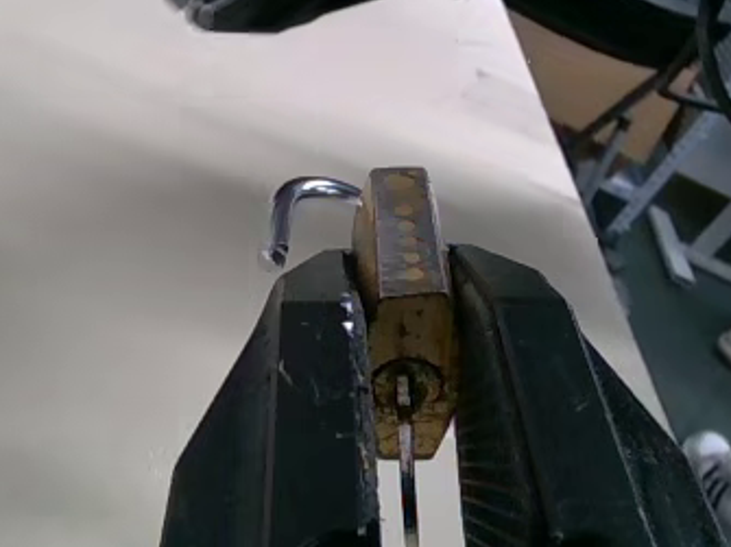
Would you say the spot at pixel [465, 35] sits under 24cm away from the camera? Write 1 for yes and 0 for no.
0
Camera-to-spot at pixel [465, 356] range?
~8.8cm
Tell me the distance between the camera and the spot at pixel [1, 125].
~25.1cm
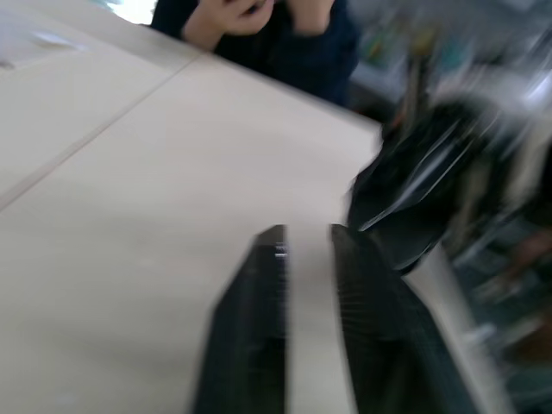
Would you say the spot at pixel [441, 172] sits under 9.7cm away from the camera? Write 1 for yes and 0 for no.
0
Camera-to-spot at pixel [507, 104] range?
~13.3cm
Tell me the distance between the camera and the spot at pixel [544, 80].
~15.2cm
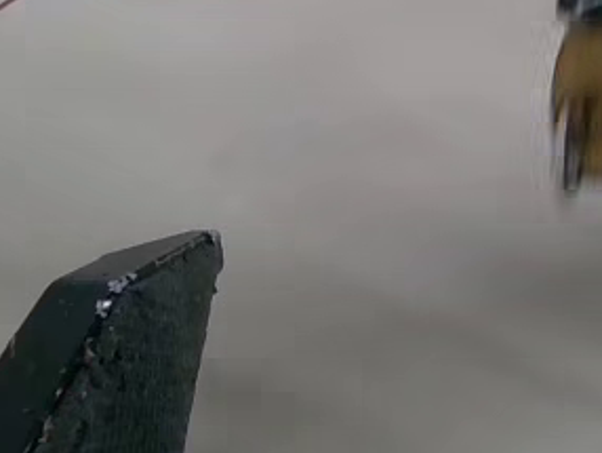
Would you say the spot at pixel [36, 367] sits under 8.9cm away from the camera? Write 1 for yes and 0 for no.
1
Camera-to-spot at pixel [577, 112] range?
~12.0cm
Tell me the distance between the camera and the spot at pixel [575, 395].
~23.2cm
